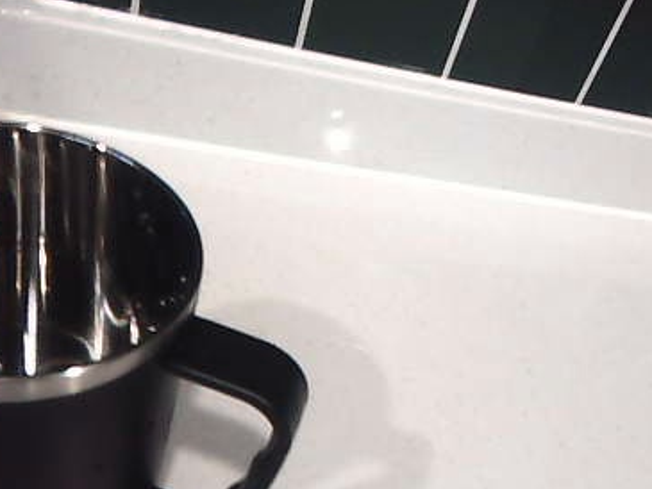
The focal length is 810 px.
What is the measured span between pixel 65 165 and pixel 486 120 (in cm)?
26.2

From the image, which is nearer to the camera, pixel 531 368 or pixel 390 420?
pixel 390 420

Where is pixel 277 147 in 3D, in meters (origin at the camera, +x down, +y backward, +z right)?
(-0.050, -0.425, -0.025)

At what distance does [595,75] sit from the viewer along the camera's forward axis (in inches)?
17.15

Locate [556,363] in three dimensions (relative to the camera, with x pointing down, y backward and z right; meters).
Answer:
(0.054, -0.361, 0.104)

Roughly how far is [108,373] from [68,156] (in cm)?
7.8

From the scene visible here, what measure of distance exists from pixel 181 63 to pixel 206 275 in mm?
108

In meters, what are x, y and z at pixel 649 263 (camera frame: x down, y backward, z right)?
(0.010, -0.445, 0.179)

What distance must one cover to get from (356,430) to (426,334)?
69 millimetres

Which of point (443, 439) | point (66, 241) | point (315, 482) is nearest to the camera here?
point (66, 241)

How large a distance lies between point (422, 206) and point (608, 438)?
0.516 ft

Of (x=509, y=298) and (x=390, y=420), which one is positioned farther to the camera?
(x=509, y=298)

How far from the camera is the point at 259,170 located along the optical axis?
41.9cm

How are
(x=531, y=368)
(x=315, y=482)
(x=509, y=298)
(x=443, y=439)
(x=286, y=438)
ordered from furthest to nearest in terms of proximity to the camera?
(x=509, y=298)
(x=531, y=368)
(x=443, y=439)
(x=315, y=482)
(x=286, y=438)

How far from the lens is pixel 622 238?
0.458 metres

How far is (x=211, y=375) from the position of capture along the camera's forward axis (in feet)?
0.586

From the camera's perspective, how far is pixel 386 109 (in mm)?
418

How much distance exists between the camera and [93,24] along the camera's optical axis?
0.380 m

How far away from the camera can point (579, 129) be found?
0.438 metres

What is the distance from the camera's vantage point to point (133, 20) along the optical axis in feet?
1.270

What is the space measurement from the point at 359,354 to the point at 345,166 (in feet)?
0.440

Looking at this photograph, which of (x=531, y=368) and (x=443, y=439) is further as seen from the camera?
(x=531, y=368)

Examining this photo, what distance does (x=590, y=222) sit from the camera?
462mm
